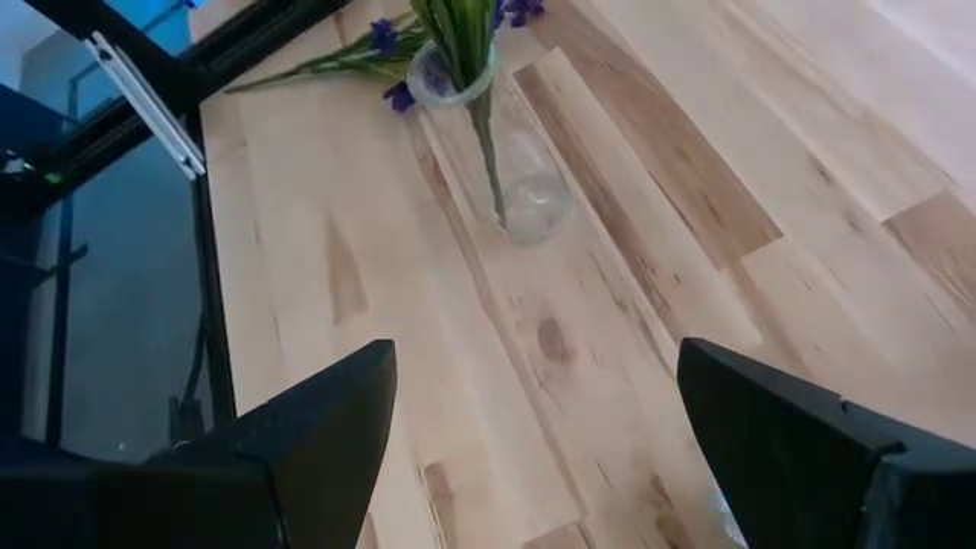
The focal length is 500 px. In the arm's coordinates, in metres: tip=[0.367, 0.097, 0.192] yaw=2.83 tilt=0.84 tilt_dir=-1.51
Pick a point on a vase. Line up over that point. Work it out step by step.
Vase: at (496, 153)
Spot straight below the gripper: (645, 438)
Offset right in the image ≈ -0.058 m
Offset up in the image ≈ 0.153 m
Image right, in the arm's axes = (cos(yaw), sin(yaw)) = (cos(2.83), sin(2.83)) = (-0.952, 0.307)
Image up, in the arm's axes = (-sin(yaw), cos(yaw)) = (-0.307, -0.952)
Move = offset right × image right + offset up × image up = -0.058 × (-0.952, 0.307) + 0.153 × (-0.307, -0.952) = (0.008, -0.163) m
Target = tip + move = (0.367, 0.097) + (0.008, -0.163) = (0.375, -0.066) m
Length of the move = √(0.008² + (-0.163)²) = 0.163 m
Lined up to begin with (within 0.02 m)? 0.163 ≥ 0.02, so no
